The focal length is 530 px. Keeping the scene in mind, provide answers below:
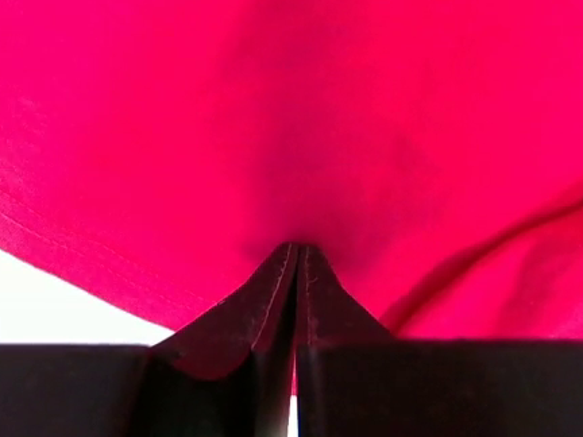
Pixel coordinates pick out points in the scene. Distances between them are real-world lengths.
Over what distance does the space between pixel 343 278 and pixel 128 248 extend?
0.201 feet

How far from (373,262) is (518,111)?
53 millimetres

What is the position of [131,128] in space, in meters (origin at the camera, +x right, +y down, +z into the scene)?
(-0.039, -0.022, 0.129)

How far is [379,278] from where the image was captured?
14.4 centimetres

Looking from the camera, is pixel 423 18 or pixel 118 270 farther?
pixel 118 270

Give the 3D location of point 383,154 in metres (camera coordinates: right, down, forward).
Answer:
(0.022, -0.015, 0.123)

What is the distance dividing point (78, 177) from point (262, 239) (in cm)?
5.0

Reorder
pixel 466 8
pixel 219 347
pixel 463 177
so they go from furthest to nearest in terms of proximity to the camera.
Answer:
pixel 463 177, pixel 466 8, pixel 219 347

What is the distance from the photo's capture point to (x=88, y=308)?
0.559ft

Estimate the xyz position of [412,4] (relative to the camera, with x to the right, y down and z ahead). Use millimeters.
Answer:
(25, -44, 104)

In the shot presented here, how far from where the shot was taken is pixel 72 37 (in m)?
0.118

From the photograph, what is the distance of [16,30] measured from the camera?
4.67 inches

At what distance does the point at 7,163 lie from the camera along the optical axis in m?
0.139

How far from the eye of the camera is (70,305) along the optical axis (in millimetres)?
170

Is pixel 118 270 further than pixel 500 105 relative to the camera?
Yes

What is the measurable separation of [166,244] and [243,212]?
2.6 cm

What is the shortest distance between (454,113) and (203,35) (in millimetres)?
58

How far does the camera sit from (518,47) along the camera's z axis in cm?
10.7

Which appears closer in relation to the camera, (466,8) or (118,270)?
(466,8)

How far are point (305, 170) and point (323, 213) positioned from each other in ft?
0.044

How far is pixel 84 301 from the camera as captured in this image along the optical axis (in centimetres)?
16.9

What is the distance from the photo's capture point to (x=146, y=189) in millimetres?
139

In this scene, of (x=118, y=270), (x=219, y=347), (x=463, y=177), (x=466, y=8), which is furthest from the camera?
(x=118, y=270)
